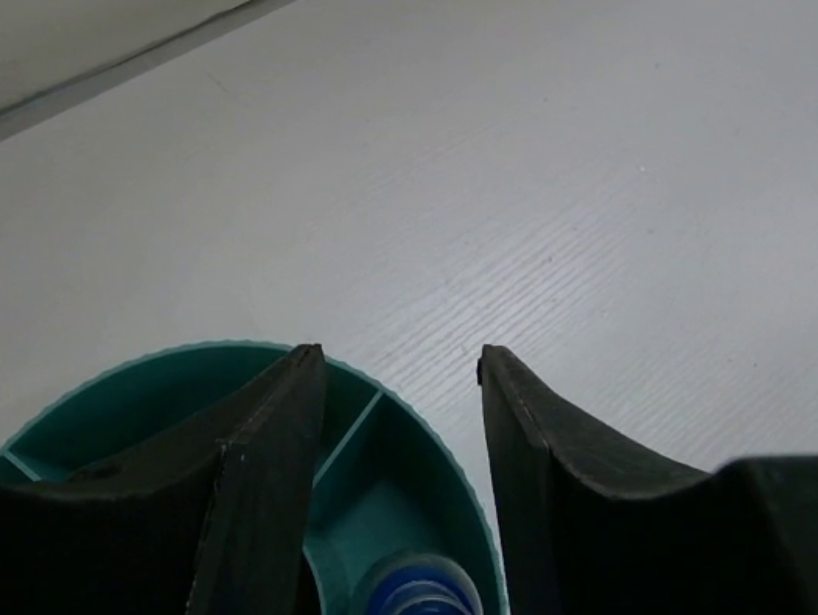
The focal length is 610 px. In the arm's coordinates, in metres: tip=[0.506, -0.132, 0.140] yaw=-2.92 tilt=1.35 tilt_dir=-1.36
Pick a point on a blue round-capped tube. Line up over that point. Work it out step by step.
Blue round-capped tube: at (420, 609)
Where the gripper would land: (401, 390)
Gap right in the image ≈ 0.004 m
Gap up in the image ≈ -0.055 m
Image right, in the arm's axes = (cos(yaw), sin(yaw)) = (cos(-2.92), sin(-2.92)) = (-0.976, -0.220)
Image up, in the arm's axes = (-sin(yaw), cos(yaw)) = (0.220, -0.976)
Move = gap right × image right + gap up × image up = 0.004 × (-0.976, -0.220) + (-0.055) × (0.220, -0.976) = (-0.016, 0.053) m
Goal = tip + move = (0.506, -0.132) + (-0.016, 0.053) = (0.490, -0.079) m
Distance to move = √((-0.016)² + 0.053²) = 0.055 m
Lined up already (within 0.02 m)? 0.055 ≥ 0.02, so no
